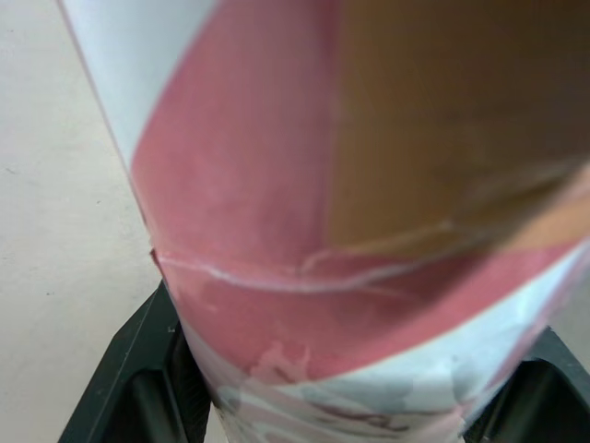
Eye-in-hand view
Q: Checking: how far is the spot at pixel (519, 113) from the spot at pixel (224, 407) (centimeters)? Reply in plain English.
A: The spot at pixel (519, 113) and the spot at pixel (224, 407) are 7.6 cm apart.
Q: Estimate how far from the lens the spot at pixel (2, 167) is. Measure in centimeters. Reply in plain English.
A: Measured from the camera, the spot at pixel (2, 167) is 12.0 cm away.
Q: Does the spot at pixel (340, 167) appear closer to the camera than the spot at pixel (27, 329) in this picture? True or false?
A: True.
